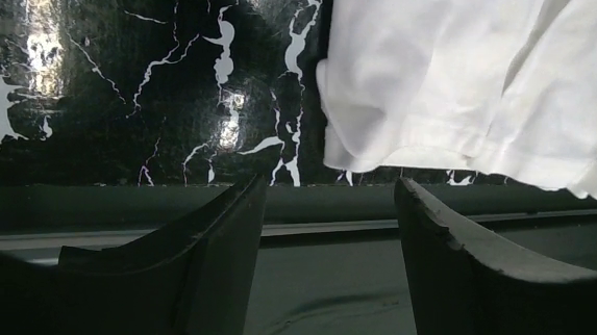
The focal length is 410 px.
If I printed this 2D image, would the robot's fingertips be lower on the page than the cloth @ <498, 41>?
Yes.
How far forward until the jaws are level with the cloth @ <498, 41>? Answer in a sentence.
That'd be 10.1 centimetres.
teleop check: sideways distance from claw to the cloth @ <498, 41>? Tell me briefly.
Just about 9.1 centimetres to the right.
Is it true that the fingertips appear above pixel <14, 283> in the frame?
Yes.
